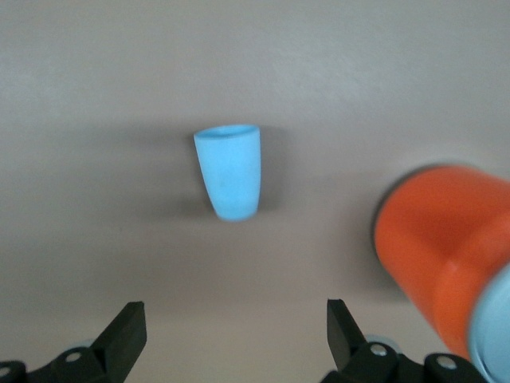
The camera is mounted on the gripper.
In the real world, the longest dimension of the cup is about 122mm.
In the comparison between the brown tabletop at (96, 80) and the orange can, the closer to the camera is the orange can.
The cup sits 347mm from the camera.
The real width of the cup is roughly 70mm.
